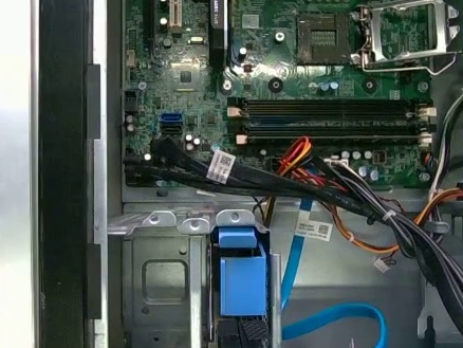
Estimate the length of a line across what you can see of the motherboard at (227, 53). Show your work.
Actual size: about 22.1 cm
Opposite edges: (125, 53), (412, 53)
Apparent size = 412 - 125 = 287 px
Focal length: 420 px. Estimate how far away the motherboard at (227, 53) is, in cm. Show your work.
Depth = focal length * actual size / apparent size = 420 * 22.1 / 287 = 32.3 cm
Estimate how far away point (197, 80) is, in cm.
33.1
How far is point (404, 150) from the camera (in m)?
0.334
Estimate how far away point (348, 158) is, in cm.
32.0
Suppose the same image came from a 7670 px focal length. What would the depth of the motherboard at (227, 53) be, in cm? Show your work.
Depth = focal length * actual size / apparent size = 7670 * 22.1 / 287 = 590.6 cm
